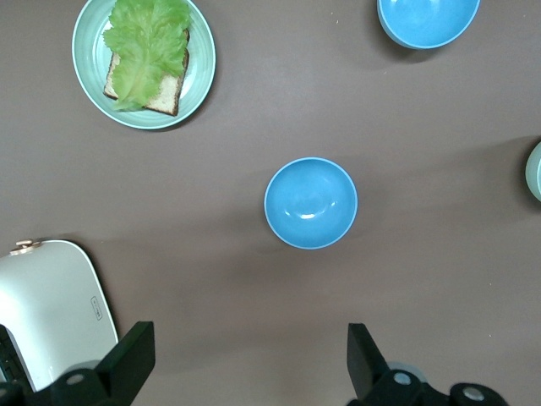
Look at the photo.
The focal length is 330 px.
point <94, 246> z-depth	0.529m
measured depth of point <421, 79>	0.486m
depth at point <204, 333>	0.563m
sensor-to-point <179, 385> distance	0.583m
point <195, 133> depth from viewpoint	0.497m
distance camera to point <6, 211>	0.515m
